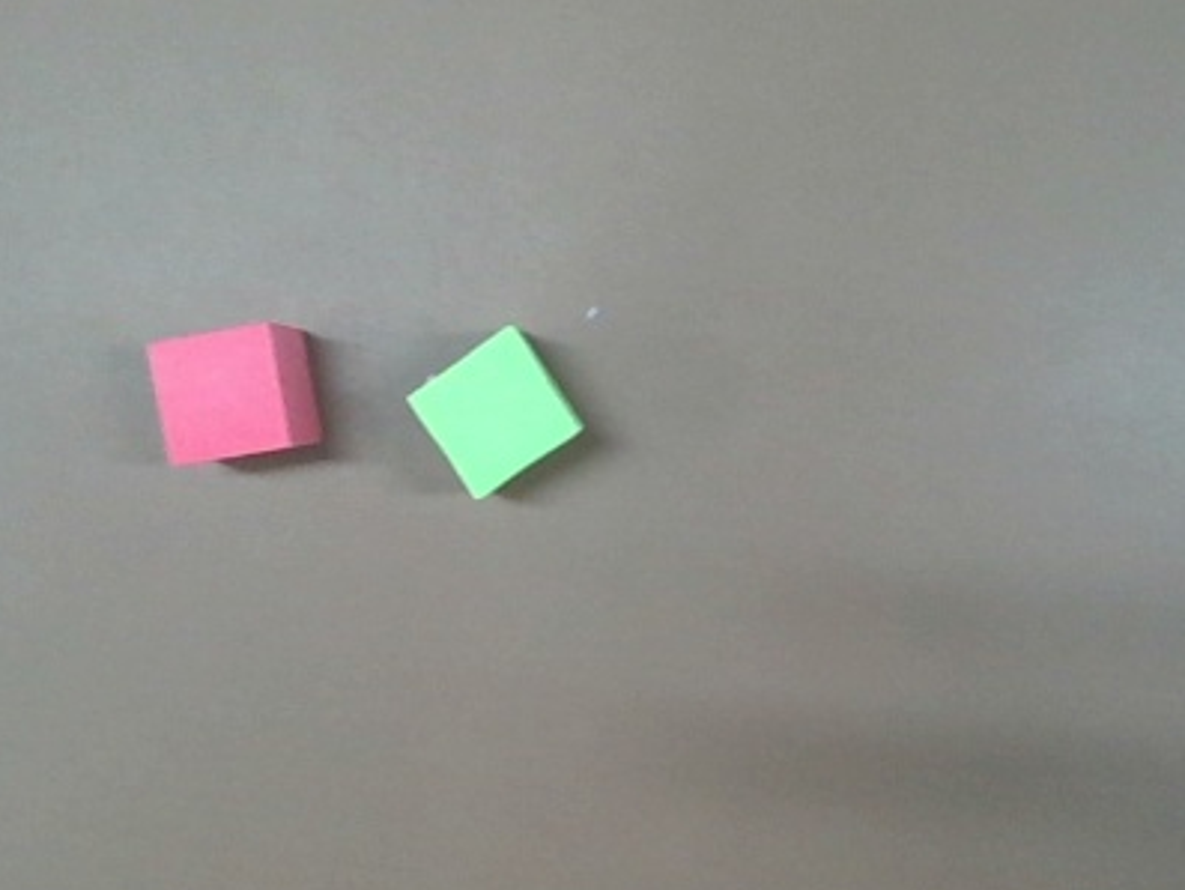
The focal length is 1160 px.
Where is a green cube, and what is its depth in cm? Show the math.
Pixel: (496, 413)
Opposite edges: (443, 448), (549, 375)
Span in the image = sqrt((549 - 443)^2 + (448 - 375)^2) = 129 px
True span ≈ 6.2 cm
Distance = focal length * true span / span in the image = 1160 * 6.2 / 129 = 55.8 cm
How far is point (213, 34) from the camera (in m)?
0.582
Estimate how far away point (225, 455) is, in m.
0.556
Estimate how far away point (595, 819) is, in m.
0.630
